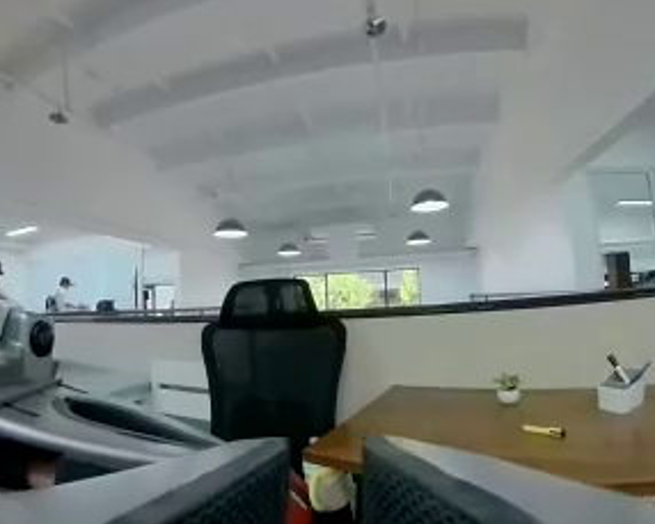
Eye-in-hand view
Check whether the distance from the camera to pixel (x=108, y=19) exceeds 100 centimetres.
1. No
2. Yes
2
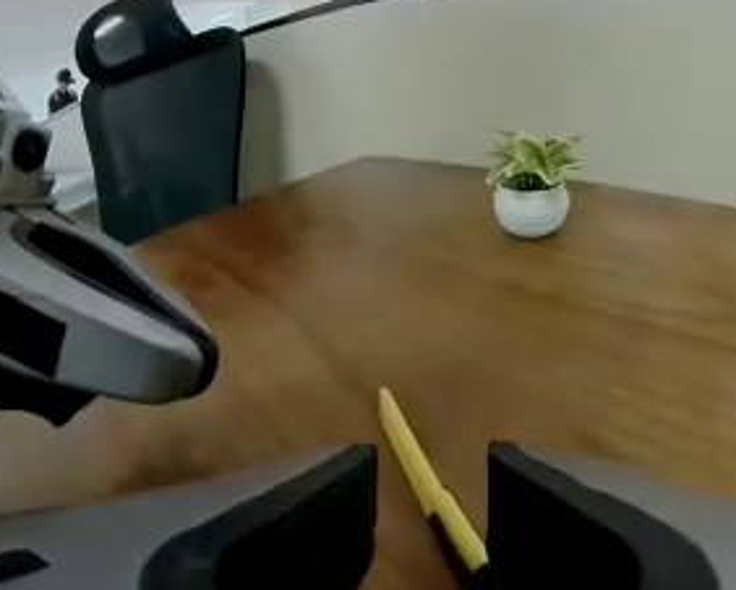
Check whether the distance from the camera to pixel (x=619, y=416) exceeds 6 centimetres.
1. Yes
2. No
1
